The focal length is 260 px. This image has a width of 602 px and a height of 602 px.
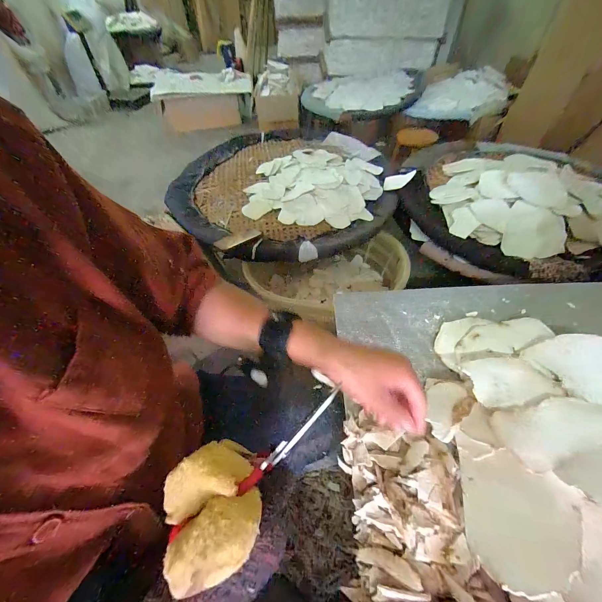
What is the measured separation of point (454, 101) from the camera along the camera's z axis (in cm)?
169.0

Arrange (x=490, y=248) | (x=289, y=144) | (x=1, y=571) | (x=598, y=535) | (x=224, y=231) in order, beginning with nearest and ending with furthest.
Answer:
(x=1, y=571)
(x=598, y=535)
(x=490, y=248)
(x=224, y=231)
(x=289, y=144)

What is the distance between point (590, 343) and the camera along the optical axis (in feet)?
1.148

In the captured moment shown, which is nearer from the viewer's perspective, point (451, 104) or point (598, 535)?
point (598, 535)

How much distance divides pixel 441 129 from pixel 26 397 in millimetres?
2521

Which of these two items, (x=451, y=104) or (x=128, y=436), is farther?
(x=451, y=104)

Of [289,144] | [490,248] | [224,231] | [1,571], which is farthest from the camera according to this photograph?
[289,144]

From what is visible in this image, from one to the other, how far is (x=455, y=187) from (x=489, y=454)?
1.013 m

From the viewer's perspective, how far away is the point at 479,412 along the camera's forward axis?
12.45 inches

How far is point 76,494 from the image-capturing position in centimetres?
17.2

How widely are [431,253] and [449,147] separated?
0.665 m

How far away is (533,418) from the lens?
0.982 feet

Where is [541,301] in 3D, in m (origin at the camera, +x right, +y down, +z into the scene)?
(0.411, 0.000, 0.453)

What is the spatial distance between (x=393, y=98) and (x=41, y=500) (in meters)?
2.685

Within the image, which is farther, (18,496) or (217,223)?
(217,223)

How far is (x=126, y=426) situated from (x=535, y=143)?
2.160 metres

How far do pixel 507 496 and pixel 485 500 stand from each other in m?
0.021

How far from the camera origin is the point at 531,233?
0.805 meters

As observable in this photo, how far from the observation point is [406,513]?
0.270 m

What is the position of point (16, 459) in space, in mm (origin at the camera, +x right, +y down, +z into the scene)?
(-162, 90, 150)

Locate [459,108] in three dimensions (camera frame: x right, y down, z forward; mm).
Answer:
(1039, -1258, 1728)

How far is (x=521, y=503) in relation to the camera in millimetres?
265

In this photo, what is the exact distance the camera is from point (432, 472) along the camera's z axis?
0.299m
